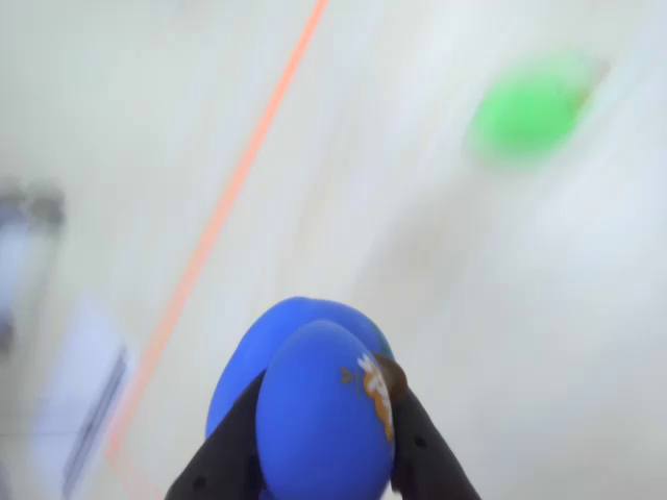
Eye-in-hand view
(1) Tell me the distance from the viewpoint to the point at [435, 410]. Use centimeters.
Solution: It's roughly 23 cm from the lens.
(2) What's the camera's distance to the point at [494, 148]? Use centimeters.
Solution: Approximately 23 cm.
